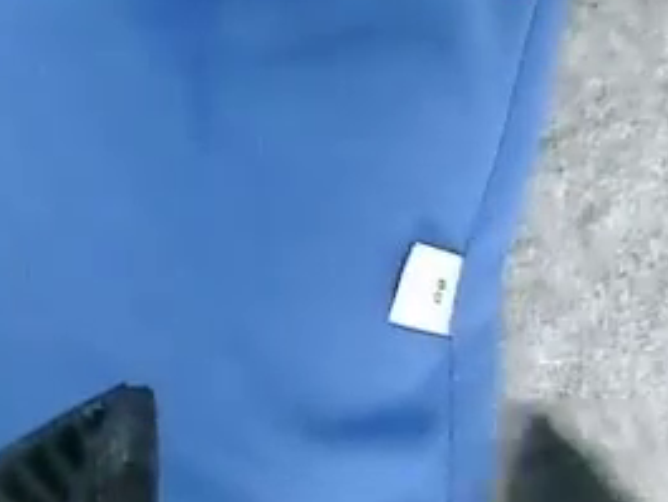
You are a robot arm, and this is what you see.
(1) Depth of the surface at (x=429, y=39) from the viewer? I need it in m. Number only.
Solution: 0.170
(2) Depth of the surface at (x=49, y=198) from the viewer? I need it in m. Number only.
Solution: 0.168
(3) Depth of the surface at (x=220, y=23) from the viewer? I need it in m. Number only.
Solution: 0.165
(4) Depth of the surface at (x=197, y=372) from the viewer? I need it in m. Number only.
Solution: 0.179
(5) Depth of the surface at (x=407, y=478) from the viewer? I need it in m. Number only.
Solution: 0.191
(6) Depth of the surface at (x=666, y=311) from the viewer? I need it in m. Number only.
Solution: 0.219
